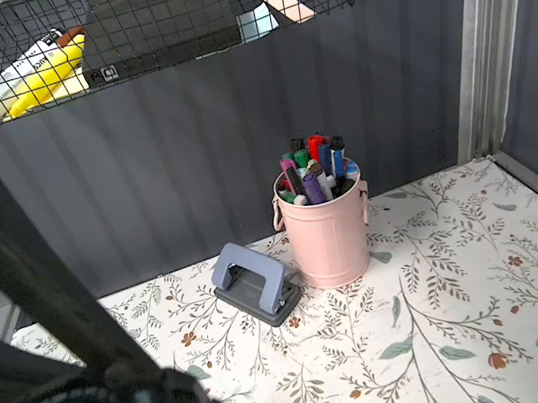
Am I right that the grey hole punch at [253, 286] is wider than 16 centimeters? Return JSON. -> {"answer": false}
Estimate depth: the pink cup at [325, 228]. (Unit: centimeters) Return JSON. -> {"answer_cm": 45.2}
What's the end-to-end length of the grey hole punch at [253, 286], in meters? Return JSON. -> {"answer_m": 0.111}
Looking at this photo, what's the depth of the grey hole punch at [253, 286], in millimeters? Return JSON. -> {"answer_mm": 517}
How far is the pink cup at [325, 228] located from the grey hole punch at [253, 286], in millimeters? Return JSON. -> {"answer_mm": 119}
